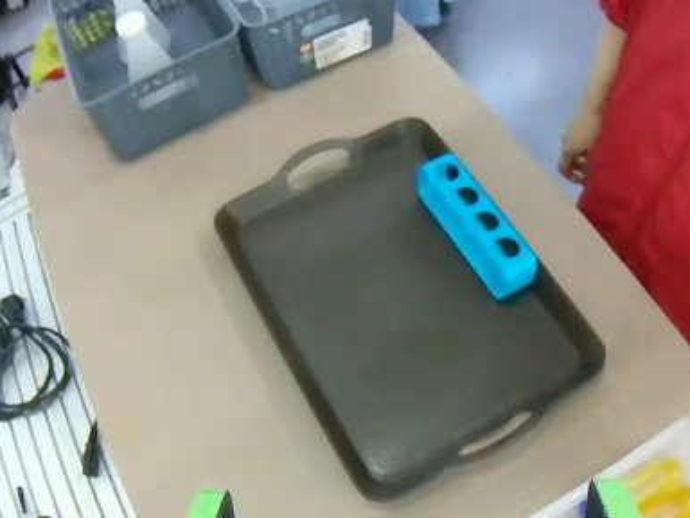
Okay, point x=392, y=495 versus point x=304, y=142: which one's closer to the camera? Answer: Point x=392, y=495.
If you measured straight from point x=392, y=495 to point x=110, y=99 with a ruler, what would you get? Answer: ~0.559 m.
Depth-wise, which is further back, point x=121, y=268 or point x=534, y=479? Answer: Point x=121, y=268.
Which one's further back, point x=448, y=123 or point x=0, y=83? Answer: Point x=0, y=83.
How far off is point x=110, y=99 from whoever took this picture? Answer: ~0.754 m.
